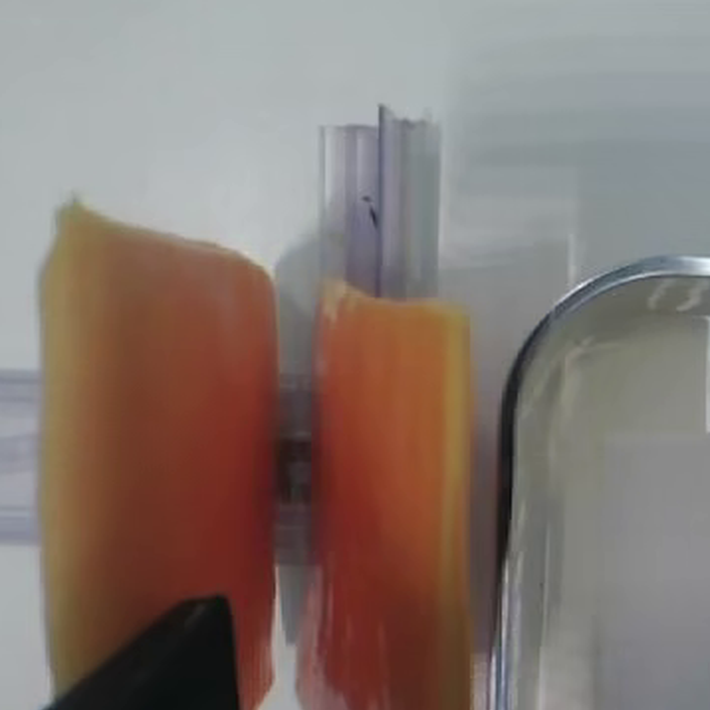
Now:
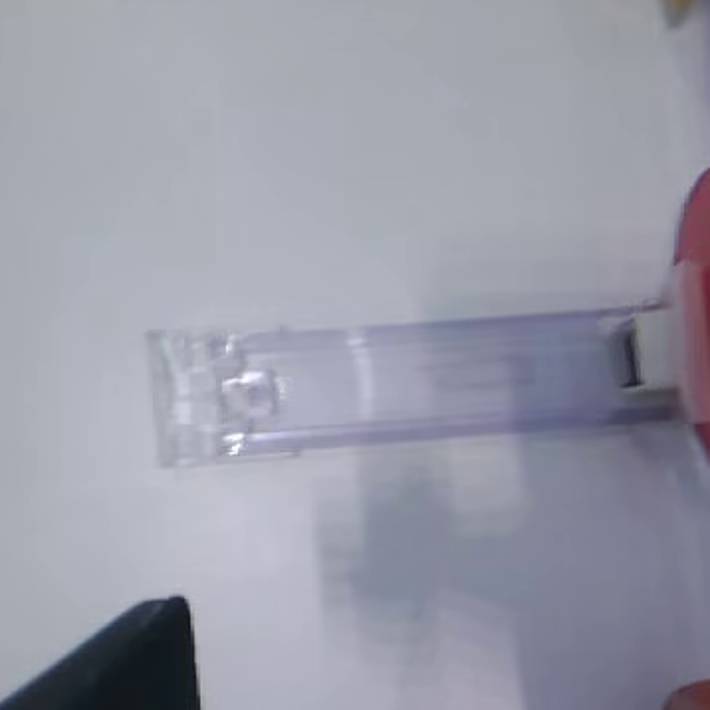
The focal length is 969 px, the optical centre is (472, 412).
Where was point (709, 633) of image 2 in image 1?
out of view
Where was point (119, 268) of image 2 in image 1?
out of view
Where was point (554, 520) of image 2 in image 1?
out of view
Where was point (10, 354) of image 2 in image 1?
out of view
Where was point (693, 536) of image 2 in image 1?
out of view
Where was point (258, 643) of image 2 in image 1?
out of view
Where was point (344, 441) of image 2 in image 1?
out of view
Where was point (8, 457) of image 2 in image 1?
out of view
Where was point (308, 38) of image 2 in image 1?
out of view
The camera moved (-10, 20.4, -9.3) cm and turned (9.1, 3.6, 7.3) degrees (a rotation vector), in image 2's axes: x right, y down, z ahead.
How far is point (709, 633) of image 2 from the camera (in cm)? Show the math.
Same point in image 1: out of view, so can't triangulate
Estimated depth ≈ 28.6 cm
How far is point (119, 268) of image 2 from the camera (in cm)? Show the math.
Same point in image 1: out of view, so can't triangulate
Estimated depth ≈ 27.6 cm
